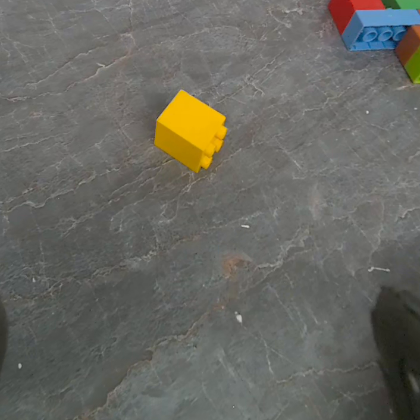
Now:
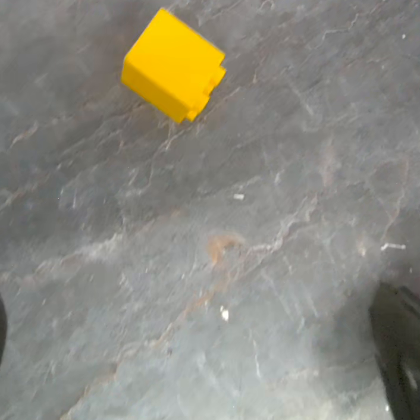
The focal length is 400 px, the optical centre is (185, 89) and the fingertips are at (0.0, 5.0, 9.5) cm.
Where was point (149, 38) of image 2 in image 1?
[173, 106]
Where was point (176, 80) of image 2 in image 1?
[192, 132]
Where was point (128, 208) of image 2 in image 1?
[160, 232]
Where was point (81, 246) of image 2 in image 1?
[125, 259]
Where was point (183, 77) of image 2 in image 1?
[197, 128]
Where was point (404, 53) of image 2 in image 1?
[369, 124]
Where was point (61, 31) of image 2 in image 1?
[113, 113]
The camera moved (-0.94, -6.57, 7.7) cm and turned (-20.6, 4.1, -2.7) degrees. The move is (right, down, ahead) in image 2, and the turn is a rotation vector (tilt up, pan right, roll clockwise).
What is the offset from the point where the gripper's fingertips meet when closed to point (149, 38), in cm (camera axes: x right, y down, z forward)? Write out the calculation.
Match in image 1: (173, 106)
Lens distortion: small
Without the rotation = (173, 106) rotated by (20.6, -4.1, 2.7) degrees = (145, -44)
Disparity in y = -44 − 38 = -82 px
Pixels from centre = -44 − 89 = -133 px
Depth = (focal length × move down − pixels from centre × move ahead) ÷ disparity = (400 × (-6.57) − (-133) × 7.7) ÷ (-82) = (-2628 − (-1024.1)) ÷ (-82) = -1603.9 ÷ (-82) = 19.6 cm
Right of the camera ≈ -1.8 cm
Down from the camera ≈ -2.3 cm
From the fingertips = (right, down, depth) − fingertips = (-1.8, -2.3, 19.6) − (0.0, 5.0, 9.5) = (-1.8, -7.3, 10.1) cm
Is that point where the fingertips would close? no
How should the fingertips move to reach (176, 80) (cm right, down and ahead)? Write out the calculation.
Match in image 1: (192, 132)
Lens distortion: small
Without the rotation = (192, 132) rotated by (20.6, -4.1, 2.7) degrees = (164, -15)
Disparity in y = -15 − 80 = -95 px
Pixels from centre = -15 − 89 = -104 px
Depth = (focal length × move down − pixels from centre × move ahead) ÷ disparity = (400 × (-6.57) − (-104) × 7.7) ÷ (-95) = (-2628 − (-800.8)) ÷ (-95) = -1827.2 ÷ (-95) = 19.2 cm
Right of the camera = (x − centre x) × depth ÷ focal length = (176 − 185) × 19.2 ÷ 400 = -0.4 cm
Down from the camera = (y − centre y) × depth ÷ focal length = (80 − 89) × 19.2 ÷ 400 = -0.4 cm
From the fingertips = (right, down, depth) − fingertips = (-0.4, -0.4, 19.2) − (0.0, 5.0, 9.5) = (-0.4, -5.4, 9.7) cm
Is that point where the fingertips would close? no
